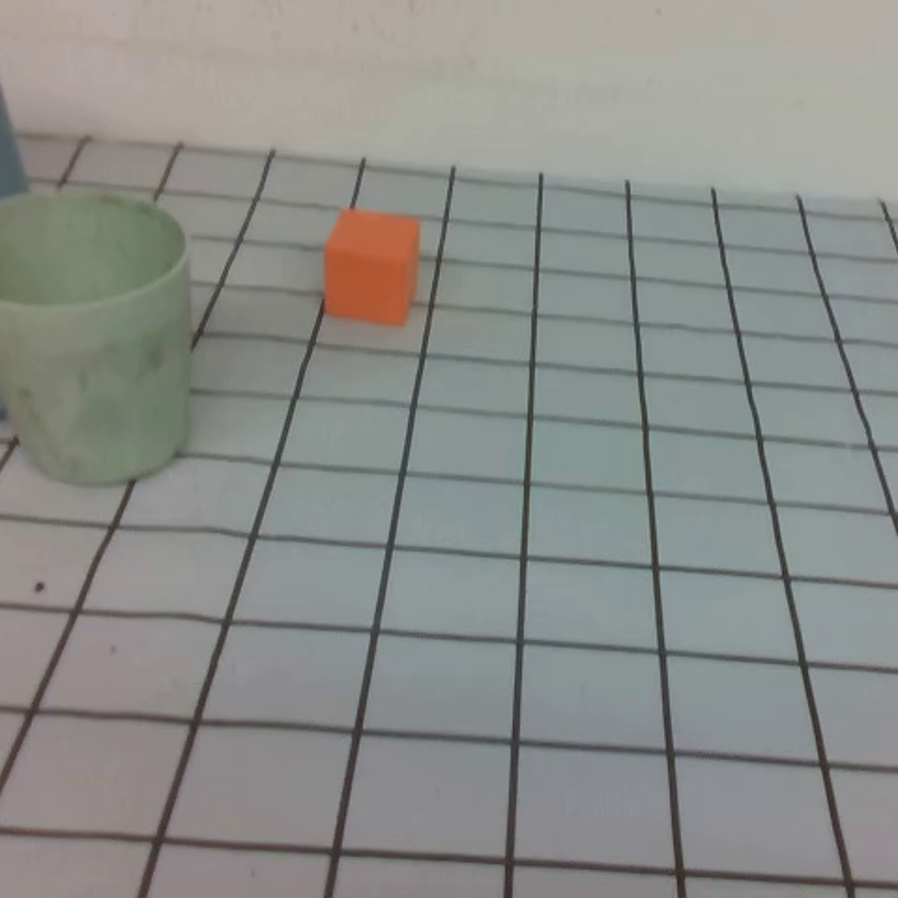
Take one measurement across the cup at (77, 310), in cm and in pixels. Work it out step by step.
Actual span: about 10.6 cm
Opposite edges: (77, 191), (77, 483)
Span in pixels = 483 - 191 = 292 px
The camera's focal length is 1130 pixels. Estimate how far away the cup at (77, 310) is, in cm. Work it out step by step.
Distance from the camera = focal length * actual span / span in pixels = 1130 * 10.6 / 292 = 41.0 cm
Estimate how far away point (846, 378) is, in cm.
50.7
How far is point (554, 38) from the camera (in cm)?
56.1
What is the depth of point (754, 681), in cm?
37.8
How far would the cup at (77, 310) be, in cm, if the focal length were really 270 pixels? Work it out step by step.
Distance from the camera = focal length * actual span / span in pixels = 270 * 10.6 / 292 = 9.8 cm
